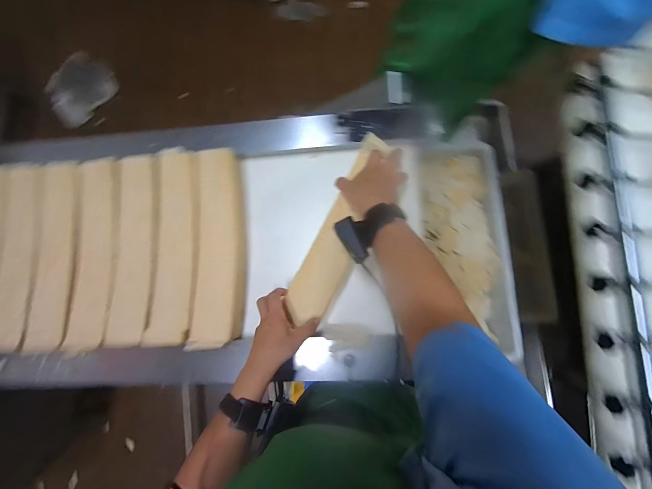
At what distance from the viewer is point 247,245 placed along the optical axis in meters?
0.59

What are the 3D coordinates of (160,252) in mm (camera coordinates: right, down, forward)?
(-320, 16, 567)

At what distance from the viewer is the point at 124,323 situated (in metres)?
0.55

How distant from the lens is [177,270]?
0.59 m

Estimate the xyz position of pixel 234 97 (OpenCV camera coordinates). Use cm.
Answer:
(-70.8, -114.1, 227.9)

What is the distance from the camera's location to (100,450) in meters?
1.46

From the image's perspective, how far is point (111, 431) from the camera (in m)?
1.47

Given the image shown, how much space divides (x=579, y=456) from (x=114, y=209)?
743mm

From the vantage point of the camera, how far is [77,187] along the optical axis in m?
0.61

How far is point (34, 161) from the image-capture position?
0.63 metres

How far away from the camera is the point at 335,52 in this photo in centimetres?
243.8

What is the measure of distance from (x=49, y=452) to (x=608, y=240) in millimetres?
2240

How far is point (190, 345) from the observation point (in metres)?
0.54

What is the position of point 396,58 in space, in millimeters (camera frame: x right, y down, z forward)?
(164, -435, 686)

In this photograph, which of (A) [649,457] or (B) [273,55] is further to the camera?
(B) [273,55]

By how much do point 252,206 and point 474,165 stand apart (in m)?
0.70

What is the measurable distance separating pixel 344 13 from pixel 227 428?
9.120 feet

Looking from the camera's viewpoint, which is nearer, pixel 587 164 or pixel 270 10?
pixel 587 164

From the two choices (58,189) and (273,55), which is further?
(273,55)

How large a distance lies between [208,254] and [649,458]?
79.7cm

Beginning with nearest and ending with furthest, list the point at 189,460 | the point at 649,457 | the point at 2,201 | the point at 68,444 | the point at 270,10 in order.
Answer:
the point at 189,460
the point at 649,457
the point at 2,201
the point at 68,444
the point at 270,10

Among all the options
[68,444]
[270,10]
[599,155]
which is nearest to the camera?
[599,155]

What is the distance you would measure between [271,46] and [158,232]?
7.409ft
